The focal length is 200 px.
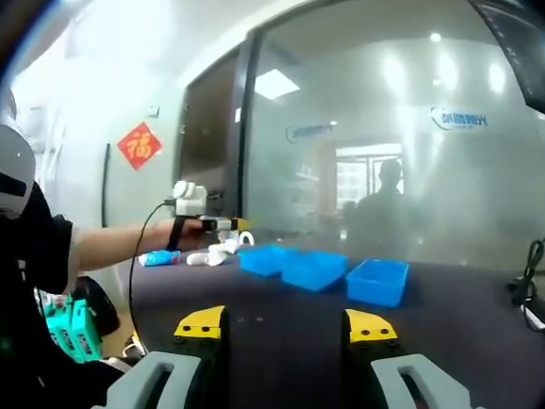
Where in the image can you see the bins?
[312,268]

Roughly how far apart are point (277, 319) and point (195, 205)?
0.27 metres

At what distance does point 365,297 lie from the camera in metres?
0.33

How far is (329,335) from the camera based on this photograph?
0.24 m

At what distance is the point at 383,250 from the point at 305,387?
24.21 inches

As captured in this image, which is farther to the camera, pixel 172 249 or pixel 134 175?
pixel 134 175

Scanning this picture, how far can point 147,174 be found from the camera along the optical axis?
1.51 m

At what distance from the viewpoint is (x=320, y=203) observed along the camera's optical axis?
80.2cm

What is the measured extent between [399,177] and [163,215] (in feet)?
5.77

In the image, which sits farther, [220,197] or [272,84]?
[220,197]

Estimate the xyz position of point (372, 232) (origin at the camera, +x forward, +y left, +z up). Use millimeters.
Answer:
(660, -365, -99)

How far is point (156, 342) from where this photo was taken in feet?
0.66

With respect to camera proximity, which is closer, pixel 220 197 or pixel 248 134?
pixel 248 134

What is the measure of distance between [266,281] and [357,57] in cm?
96.7

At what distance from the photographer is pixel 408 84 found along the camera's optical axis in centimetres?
53.6

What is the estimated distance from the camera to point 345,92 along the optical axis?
712 mm

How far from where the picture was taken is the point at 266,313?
1.045ft

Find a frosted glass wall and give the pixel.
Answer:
(393, 155)

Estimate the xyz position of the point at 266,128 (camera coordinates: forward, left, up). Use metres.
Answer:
(0.994, 0.037, 0.397)
